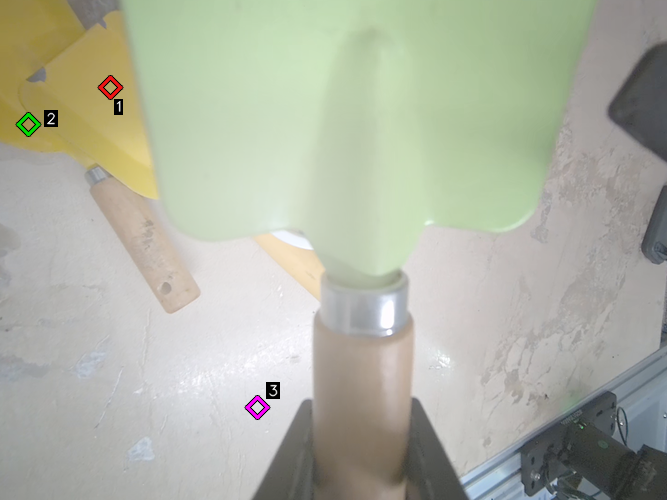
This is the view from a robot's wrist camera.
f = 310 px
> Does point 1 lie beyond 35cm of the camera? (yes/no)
No
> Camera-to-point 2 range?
17.4cm
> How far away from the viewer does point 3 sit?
25.2cm
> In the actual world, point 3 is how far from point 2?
21.8cm
